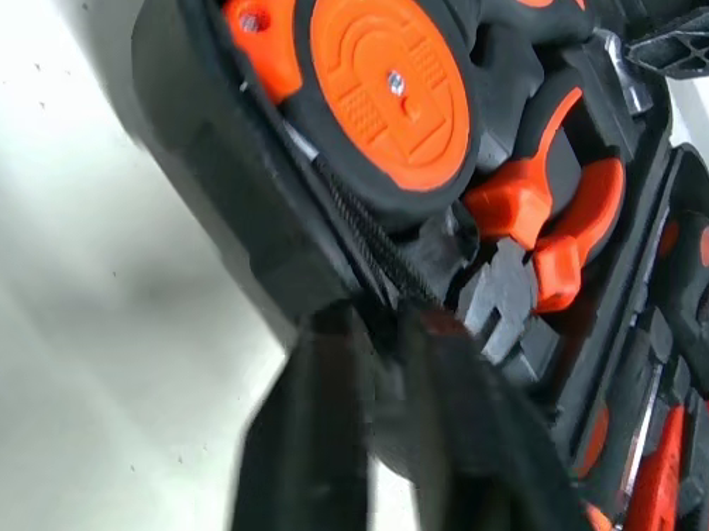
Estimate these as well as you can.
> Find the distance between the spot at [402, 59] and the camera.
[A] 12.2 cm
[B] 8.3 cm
[A] 12.2 cm
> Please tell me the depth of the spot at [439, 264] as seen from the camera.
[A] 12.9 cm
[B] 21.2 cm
[A] 12.9 cm
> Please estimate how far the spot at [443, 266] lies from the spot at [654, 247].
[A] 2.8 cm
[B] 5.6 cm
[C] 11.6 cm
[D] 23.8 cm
[C] 11.6 cm
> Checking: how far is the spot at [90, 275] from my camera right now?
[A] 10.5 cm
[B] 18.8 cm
[A] 10.5 cm
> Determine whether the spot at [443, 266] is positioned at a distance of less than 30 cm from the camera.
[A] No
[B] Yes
[B] Yes
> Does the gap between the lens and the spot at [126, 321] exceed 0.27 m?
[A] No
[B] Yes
[A] No
